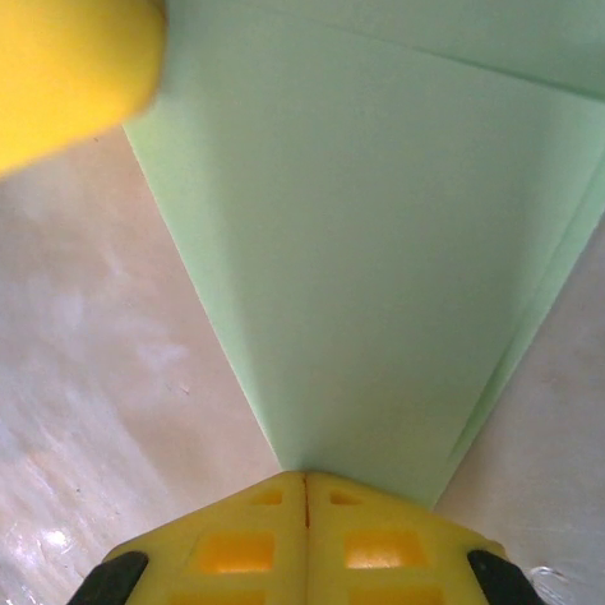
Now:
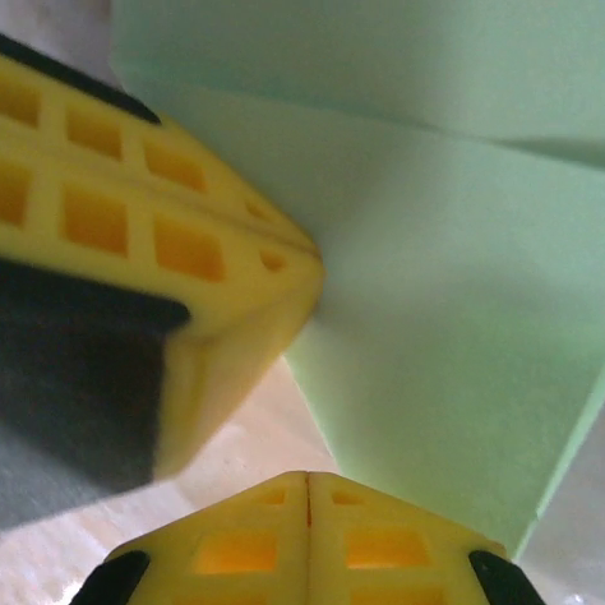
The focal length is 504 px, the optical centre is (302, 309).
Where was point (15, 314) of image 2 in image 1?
out of view
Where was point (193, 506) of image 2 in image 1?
[134, 437]
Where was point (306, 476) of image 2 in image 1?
on the gripper
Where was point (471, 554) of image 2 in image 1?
on the gripper
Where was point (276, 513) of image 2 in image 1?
on the gripper
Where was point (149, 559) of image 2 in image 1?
on the gripper
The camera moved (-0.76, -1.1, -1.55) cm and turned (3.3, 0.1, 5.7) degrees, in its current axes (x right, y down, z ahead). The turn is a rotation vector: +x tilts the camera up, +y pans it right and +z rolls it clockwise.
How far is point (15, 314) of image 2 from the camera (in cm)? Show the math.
In image 1: out of view, so can't triangulate
Depth by eye ≈ 4.3 cm
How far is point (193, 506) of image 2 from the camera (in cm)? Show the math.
In image 1: (134, 437)
Lens distortion: small
With the camera's turn undone = (134, 437) rotated by (-3.3, -0.1, -5.7) degrees = (145, 485)
Shift in x = 145 - 193 = -48 px
Pixels from centre = 145 - 302 = -157 px
Depth = (focal length × move right - pixels from centre × move ahead) / shift = (504 × (-0.76) - (-157) × (-1.55)) / (-48) = (-383.04 - 243.35) / (-48) = -626.39 / (-48) = 13.0 cm
